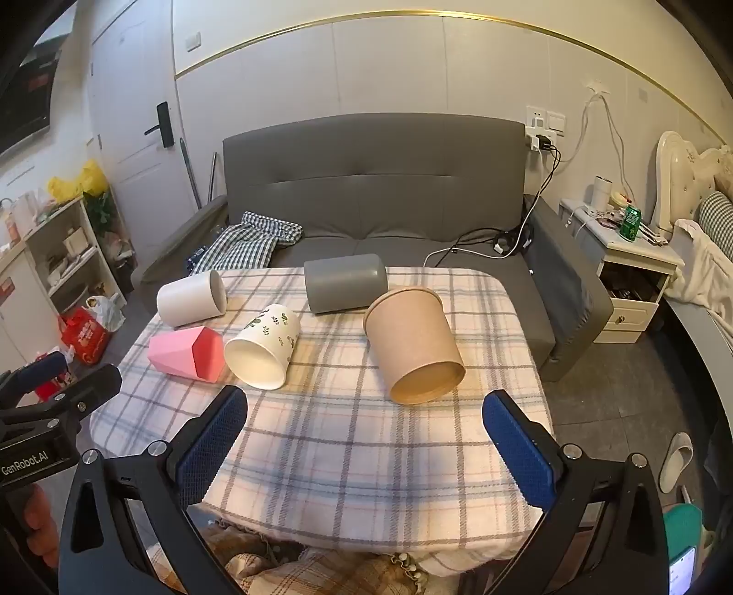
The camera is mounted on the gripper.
For my lab report, what is the width of the tan paper cup at (406, 325) (cm)? Just the number. 7.4
What's the overall length of the tan paper cup at (406, 325) (cm)? Just the number. 11.6
closer to camera: the tan paper cup at (406, 325) or the white cup at (258, 356)? tan paper cup
